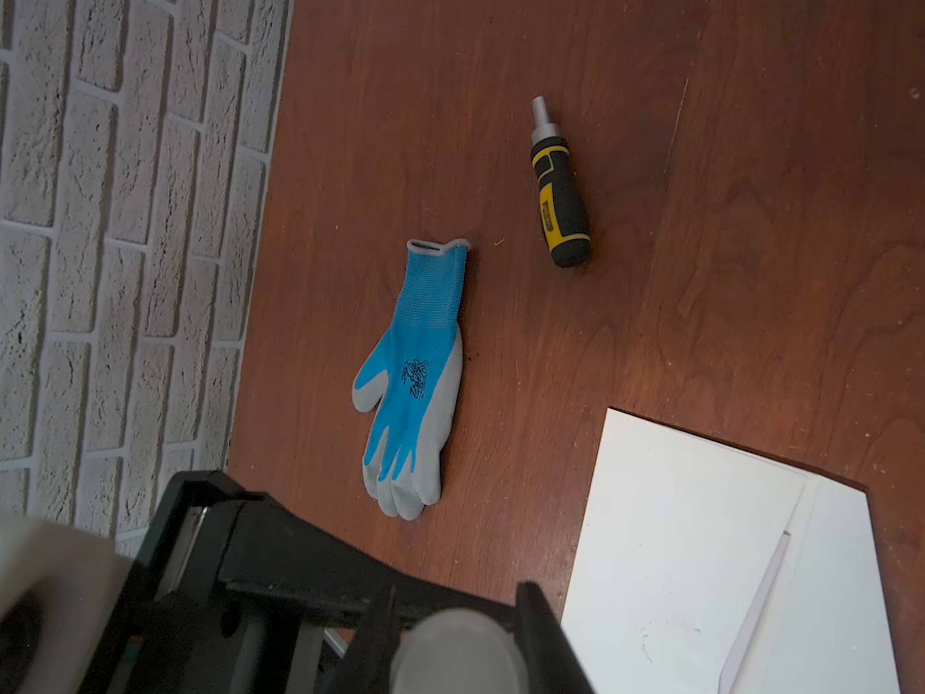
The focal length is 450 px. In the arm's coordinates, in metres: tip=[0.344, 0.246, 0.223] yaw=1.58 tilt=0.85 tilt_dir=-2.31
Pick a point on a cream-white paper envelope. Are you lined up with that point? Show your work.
Cream-white paper envelope: pixel (674, 551)
Where the gripper would land if it went straight down: (690, 464)
Error right in the image ≈ -0.010 m
Error up in the image ≈ -0.047 m
Image right, in the arm's axes = (cos(yaw), sin(yaw)) = (cos(1.58), sin(1.58)) = (-0.009, 1.000)
Image up, in the arm's axes = (-sin(yaw), cos(yaw)) = (-1.000, -0.009)
Move = error right × image right + error up × image up = -0.010 × (-0.009, 1.000) + (-0.047) × (-1.000, -0.009) = (0.047, -0.010) m
New position = tip + move = (0.344, 0.246) + (0.047, -0.010) = (0.391, 0.236) m
Distance to move = √(0.047² + (-0.010)²) = 0.048 m
Lined up (within 0.02 m)? 0.048 ≥ 0.02, so no
